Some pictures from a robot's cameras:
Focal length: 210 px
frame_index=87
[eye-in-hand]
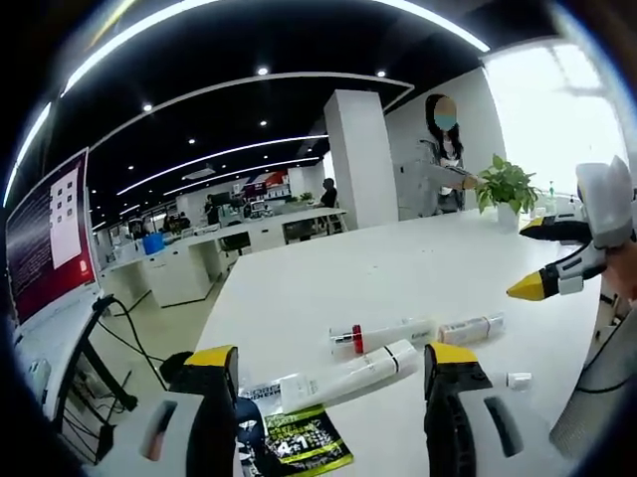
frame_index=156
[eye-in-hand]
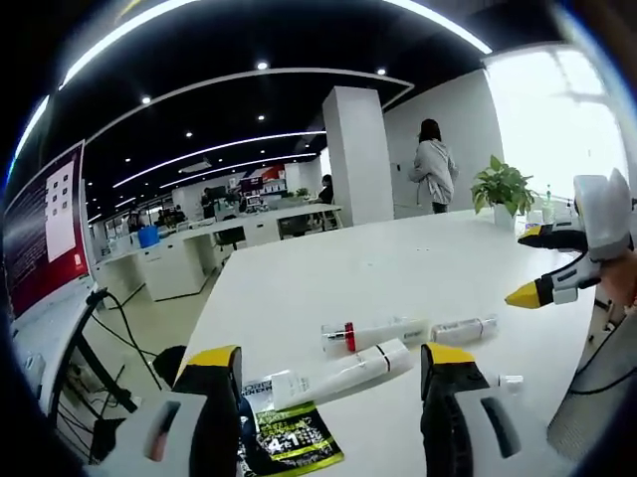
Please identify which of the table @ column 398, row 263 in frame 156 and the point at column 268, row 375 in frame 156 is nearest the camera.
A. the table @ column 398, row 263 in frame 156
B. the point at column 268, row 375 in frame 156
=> B. the point at column 268, row 375 in frame 156
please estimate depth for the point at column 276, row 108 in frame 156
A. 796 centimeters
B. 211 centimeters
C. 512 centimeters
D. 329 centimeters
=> D. 329 centimeters
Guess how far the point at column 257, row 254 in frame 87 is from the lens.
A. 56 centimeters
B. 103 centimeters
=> B. 103 centimeters
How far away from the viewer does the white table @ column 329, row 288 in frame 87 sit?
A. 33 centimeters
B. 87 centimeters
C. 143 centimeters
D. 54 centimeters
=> D. 54 centimeters
